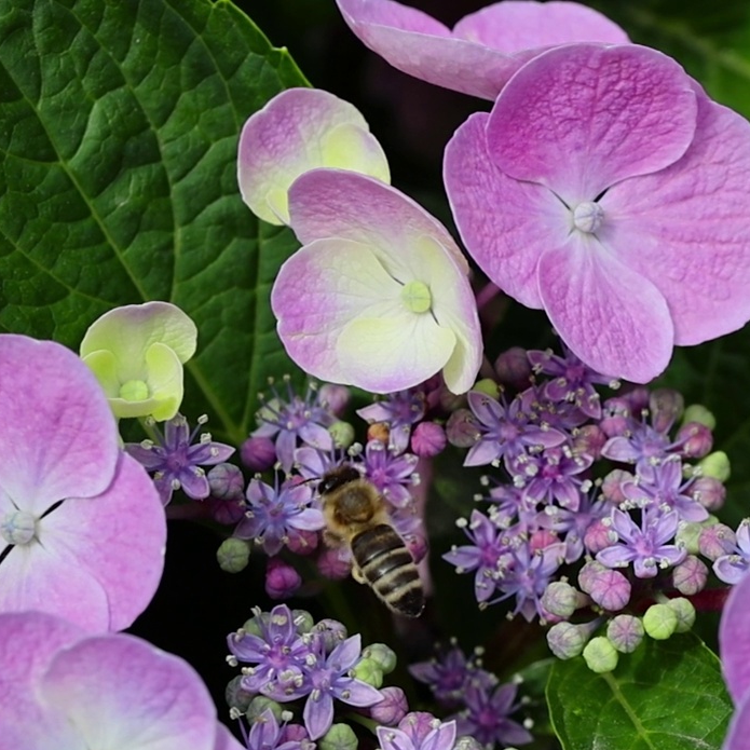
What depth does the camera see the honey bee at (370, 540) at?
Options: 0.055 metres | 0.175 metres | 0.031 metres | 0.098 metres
0.175 metres
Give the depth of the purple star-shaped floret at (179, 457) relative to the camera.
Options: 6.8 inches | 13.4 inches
6.8 inches
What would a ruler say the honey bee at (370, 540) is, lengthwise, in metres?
0.014 metres.
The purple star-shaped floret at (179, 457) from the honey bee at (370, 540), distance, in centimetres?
1.8 centimetres.
